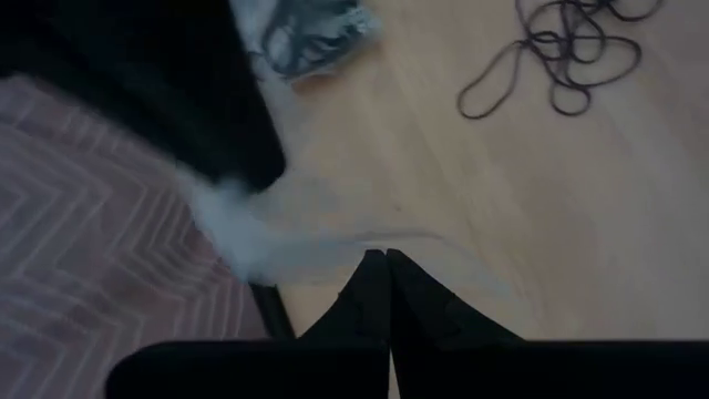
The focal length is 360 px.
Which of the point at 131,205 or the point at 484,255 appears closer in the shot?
the point at 484,255

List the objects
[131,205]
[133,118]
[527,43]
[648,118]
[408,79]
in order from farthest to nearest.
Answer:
[131,205] > [408,79] > [527,43] > [648,118] > [133,118]

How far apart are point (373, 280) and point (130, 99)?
6.7cm

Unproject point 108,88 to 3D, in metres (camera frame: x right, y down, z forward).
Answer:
(-0.054, -0.025, 0.077)

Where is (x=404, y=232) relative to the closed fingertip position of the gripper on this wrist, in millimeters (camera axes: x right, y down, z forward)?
(34, 8, 220)

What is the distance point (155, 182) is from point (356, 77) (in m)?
0.934

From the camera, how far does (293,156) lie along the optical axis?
1.252 ft

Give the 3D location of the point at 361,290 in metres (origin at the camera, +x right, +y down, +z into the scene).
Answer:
(0.001, 0.019, 0.077)

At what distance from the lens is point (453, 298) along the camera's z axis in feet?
0.243

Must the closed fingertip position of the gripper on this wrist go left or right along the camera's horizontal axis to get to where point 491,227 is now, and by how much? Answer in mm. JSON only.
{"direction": "right", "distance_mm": 102}

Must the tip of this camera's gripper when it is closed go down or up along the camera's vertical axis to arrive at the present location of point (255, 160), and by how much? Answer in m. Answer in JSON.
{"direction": "up", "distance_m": 0.029}

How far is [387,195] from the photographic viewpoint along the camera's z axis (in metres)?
0.337

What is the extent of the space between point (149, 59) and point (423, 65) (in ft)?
0.955

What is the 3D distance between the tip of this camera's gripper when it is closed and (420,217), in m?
0.219

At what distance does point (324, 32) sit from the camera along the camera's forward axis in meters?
0.334

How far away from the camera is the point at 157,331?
0.874 m

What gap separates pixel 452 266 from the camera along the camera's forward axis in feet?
1.022

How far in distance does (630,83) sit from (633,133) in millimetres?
37

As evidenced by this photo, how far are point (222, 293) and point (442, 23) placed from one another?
3.271ft

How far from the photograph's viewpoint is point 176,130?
82 millimetres

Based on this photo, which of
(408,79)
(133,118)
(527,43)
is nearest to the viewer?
(133,118)

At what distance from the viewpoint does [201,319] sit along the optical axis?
970 mm

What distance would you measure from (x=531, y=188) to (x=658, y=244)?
92 millimetres

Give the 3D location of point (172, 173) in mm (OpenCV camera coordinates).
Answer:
(-585, -93, 1131)

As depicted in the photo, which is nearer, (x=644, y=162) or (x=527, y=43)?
(x=644, y=162)

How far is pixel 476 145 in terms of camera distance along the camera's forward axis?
0.304 m

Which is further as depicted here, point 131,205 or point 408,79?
point 131,205
